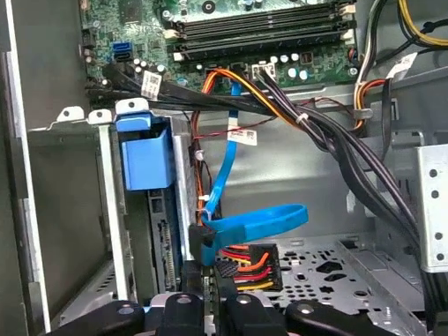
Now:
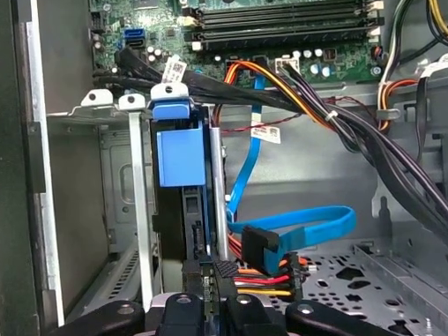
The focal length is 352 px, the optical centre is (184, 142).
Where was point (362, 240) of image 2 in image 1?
[346, 235]
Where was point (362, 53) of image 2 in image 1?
[339, 55]
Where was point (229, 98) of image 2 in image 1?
[204, 105]
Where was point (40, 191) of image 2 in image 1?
[23, 197]
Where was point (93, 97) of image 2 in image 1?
[66, 113]
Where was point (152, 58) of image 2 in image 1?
[138, 69]
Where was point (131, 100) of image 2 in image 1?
[100, 114]
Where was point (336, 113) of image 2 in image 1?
[306, 115]
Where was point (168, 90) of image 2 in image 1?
[131, 105]
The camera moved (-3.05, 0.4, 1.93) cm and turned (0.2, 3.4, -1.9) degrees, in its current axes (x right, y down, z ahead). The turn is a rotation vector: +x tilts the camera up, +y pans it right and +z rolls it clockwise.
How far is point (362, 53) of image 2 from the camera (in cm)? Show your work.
In image 1: (339, 55)
Lens distortion: small
Without the rotation = (339, 55) rotated by (-0.2, -3.4, 1.9) degrees = (317, 63)
Shift in x = 317 − 362 = -45 px
Pixels from centre = 317 − 184 = 133 px
Depth = (focal length × move right − pixels from centre × move ahead) ÷ shift = (352 × (-3.05) − 133 × 1.93) ÷ (-45) = (-1073.6 − 256.69) ÷ (-45) = -1330.29 ÷ (-45) = 29.6 cm
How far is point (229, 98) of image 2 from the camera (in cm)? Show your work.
In image 1: (204, 105)
Lens distortion: small
Without the rotation = (204, 105) rotated by (-0.2, -3.4, 1.9) degrees = (184, 107)
Shift in x = 184 − 229 = -45 px
Pixels from centre = 184 − 184 = 0 px
Depth = (focal length × move right − pixels from centre × move ahead) ÷ shift = (352 × (-3.05) − 0 × 1.93) ÷ (-45) = (-1073.6 − 0) ÷ (-45) = -1073.6 ÷ (-45) = 23.9 cm
